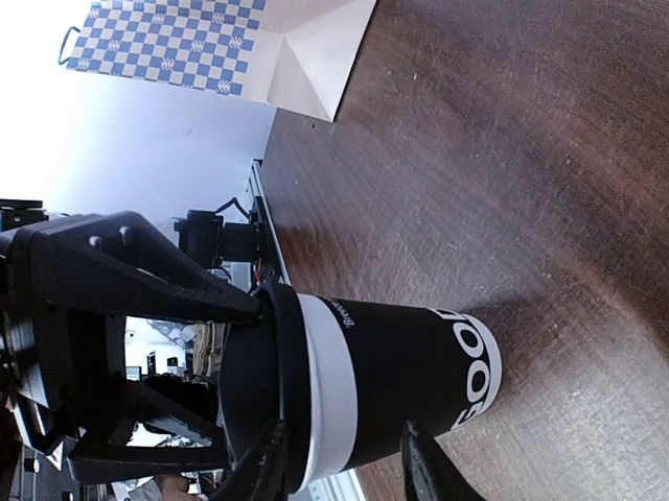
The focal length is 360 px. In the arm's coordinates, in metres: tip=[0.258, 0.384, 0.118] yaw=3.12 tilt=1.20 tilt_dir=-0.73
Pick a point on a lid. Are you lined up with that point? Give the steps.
Lid: pixel (261, 386)
Where the gripper would land, going straight down: (545, 385)
Gap right in the picture ≈ -0.015 m
Gap up in the picture ≈ 0.015 m
Picture right, in the arm's axes = (cos(yaw), sin(yaw)) = (cos(3.12), sin(3.12)) = (-1.000, 0.022)
Picture up, in the arm's axes = (-sin(yaw), cos(yaw)) = (-0.022, -1.000)
Move = gap right × picture right + gap up × picture up = -0.015 × (-1.000, 0.022) + 0.015 × (-0.022, -1.000) = (0.015, -0.015) m
Target = tip + move = (0.258, 0.384) + (0.015, -0.015) = (0.273, 0.369) m
Distance to move = √(0.015² + (-0.015)²) = 0.021 m
Lined up (within 0.02 m)? 0.021 ≥ 0.02, so no
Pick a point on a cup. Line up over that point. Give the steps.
Cup: pixel (409, 365)
Where the gripper would land, going straight down: (545, 385)
Gap right in the picture ≈ -0.012 m
Gap up in the picture ≈ 0.018 m
Picture right, in the arm's axes = (cos(yaw), sin(yaw)) = (cos(3.12), sin(3.12)) = (-1.000, 0.022)
Picture up, in the arm's axes = (-sin(yaw), cos(yaw)) = (-0.022, -1.000)
Move = gap right × picture right + gap up × picture up = -0.012 × (-1.000, 0.022) + 0.018 × (-0.022, -1.000) = (0.012, -0.018) m
Target = tip + move = (0.258, 0.384) + (0.012, -0.018) = (0.270, 0.366) m
Distance to move = √(0.012² + (-0.018)²) = 0.022 m
Already lined up (within 0.02 m)? 0.022 ≥ 0.02, so no
